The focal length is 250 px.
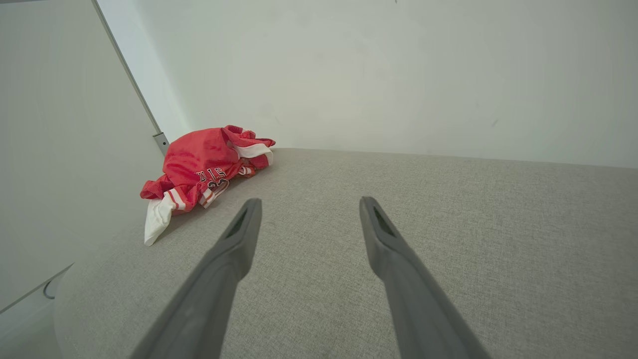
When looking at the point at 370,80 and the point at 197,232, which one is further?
the point at 370,80

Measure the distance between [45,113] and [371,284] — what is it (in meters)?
1.172

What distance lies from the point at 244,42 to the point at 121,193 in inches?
31.13

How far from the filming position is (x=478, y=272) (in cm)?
19.0

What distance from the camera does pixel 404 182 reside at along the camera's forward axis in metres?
0.326

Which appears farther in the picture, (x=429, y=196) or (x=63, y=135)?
(x=63, y=135)

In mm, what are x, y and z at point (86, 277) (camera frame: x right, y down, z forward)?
(-337, 115, 341)

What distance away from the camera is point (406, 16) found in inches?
18.72

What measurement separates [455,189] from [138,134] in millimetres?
1198

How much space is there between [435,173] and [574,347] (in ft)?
0.763

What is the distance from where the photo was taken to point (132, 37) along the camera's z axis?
90.1cm

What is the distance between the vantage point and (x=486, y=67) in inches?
17.69

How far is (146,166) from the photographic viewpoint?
3.460ft

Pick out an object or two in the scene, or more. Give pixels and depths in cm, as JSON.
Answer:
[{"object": "garment", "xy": [200, 164], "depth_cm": 39.0}]

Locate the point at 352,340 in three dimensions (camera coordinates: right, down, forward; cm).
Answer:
(2.4, 10.3, 17.5)

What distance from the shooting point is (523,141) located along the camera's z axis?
474 mm

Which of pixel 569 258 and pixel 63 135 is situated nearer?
pixel 569 258

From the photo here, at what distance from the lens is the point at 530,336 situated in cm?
14.7
